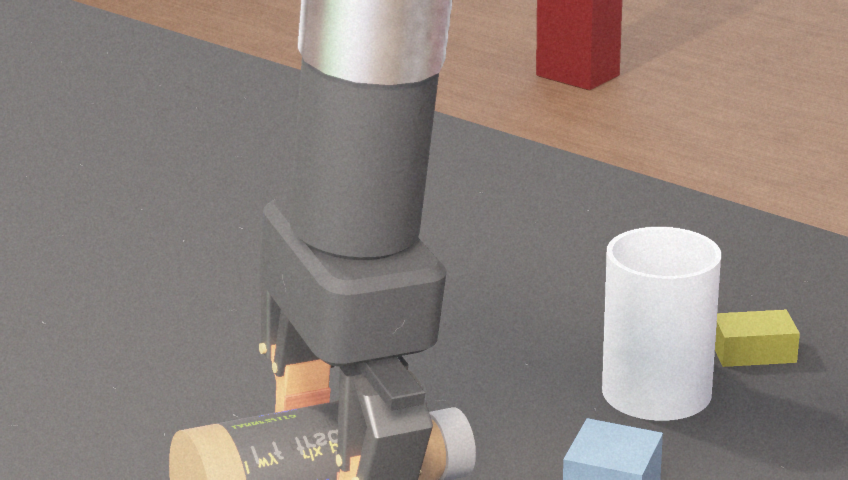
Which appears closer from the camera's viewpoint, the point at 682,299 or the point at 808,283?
the point at 682,299

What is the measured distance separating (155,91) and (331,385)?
0.52 meters

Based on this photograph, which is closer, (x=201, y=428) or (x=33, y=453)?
(x=201, y=428)

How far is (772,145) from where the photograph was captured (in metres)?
3.36

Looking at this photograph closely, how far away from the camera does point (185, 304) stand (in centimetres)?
113.0

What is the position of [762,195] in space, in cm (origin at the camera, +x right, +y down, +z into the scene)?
(62.4, -8.2, 315.5)

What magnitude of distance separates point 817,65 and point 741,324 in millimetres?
2808

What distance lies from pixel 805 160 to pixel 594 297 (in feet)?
7.41

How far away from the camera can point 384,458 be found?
638 mm

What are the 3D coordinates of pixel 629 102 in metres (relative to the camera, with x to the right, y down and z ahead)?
(0.429, -0.287, 3.572)

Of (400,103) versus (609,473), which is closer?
(400,103)

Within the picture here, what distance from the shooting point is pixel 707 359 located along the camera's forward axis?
3.247ft

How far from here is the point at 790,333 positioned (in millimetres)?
1040

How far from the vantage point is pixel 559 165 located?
1320mm

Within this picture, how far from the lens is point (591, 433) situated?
907mm

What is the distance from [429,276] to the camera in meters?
0.63
